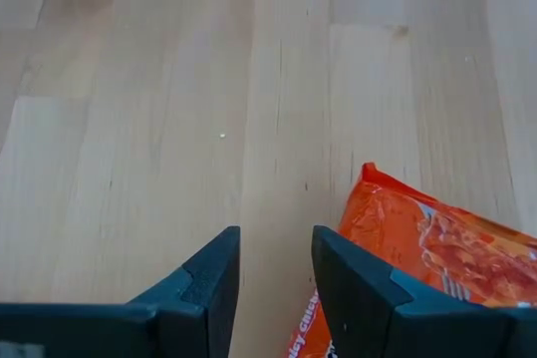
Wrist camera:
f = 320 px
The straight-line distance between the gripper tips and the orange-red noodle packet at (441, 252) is 7.4 cm.
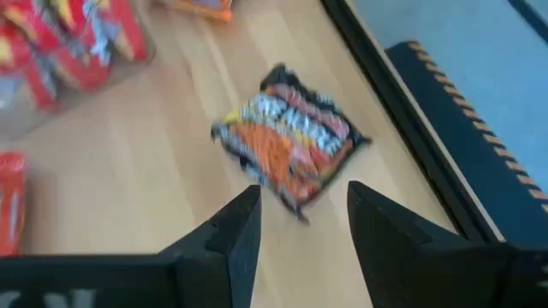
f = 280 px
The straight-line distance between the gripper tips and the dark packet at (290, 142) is 17.0 cm.
